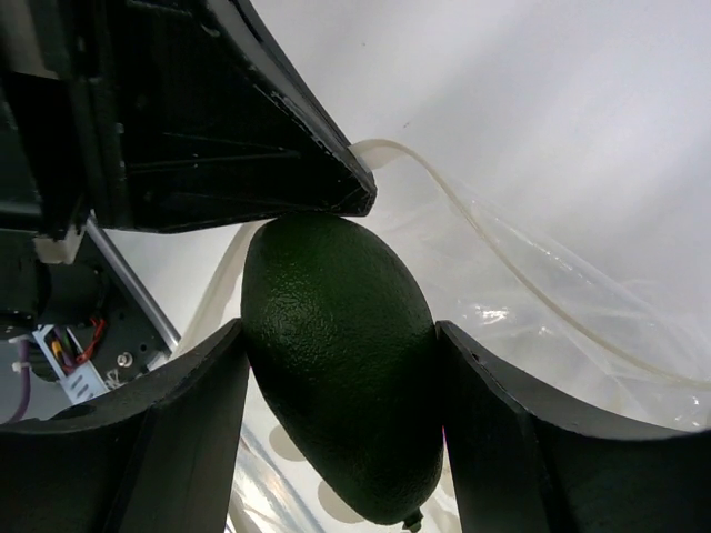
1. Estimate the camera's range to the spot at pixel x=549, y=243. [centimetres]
31.4 centimetres
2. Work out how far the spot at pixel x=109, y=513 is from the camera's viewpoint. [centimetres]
6.4 centimetres
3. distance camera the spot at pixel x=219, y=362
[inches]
4.2 inches
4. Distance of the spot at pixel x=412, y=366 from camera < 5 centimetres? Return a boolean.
false
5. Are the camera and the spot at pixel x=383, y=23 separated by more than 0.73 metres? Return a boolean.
false
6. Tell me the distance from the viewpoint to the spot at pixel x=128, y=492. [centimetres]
6.5 centimetres
